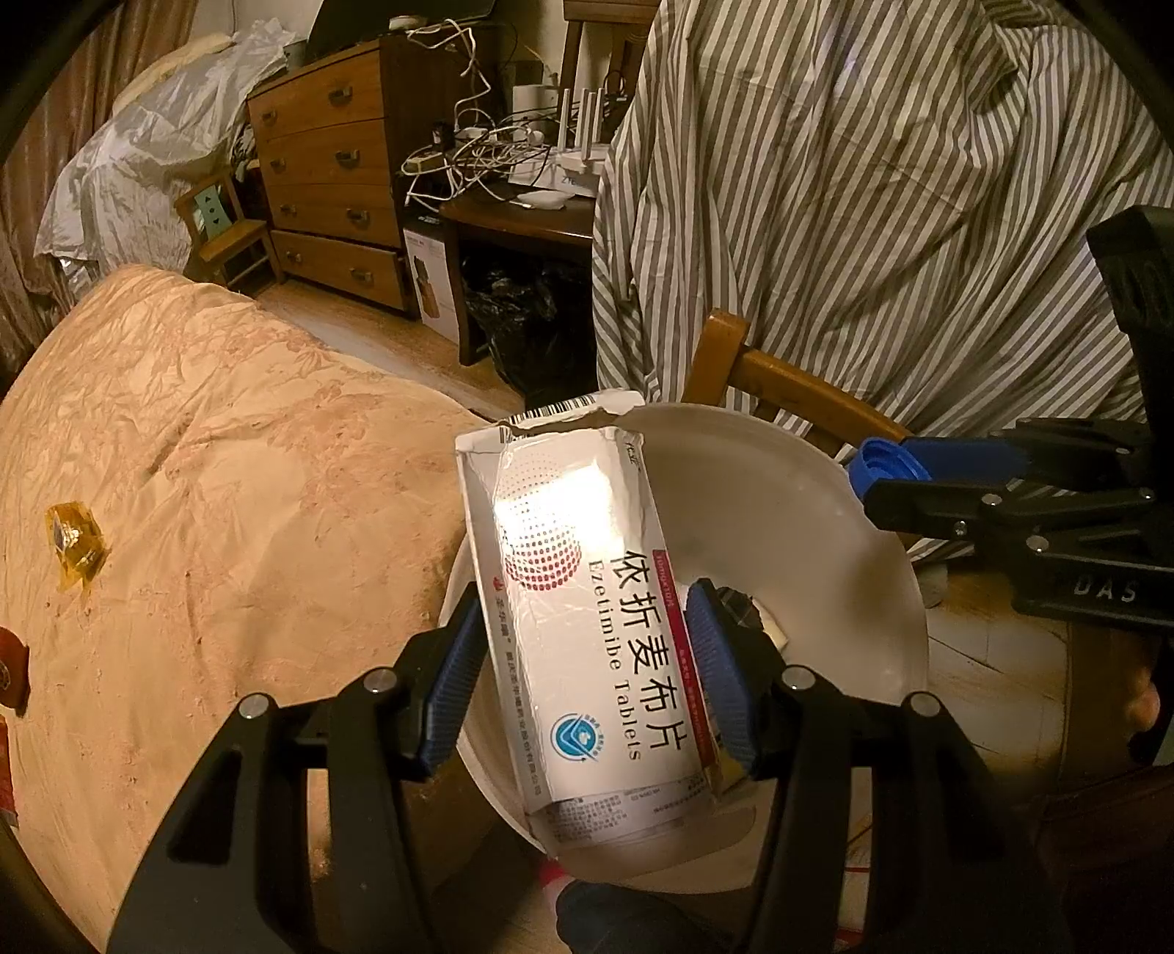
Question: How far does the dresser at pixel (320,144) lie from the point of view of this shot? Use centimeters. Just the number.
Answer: 78.7

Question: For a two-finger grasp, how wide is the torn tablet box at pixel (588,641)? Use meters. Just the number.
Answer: 0.048

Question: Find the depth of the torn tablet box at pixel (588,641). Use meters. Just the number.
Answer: 0.104

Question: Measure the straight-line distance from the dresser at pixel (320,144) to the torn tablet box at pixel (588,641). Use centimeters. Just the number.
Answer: 138.9

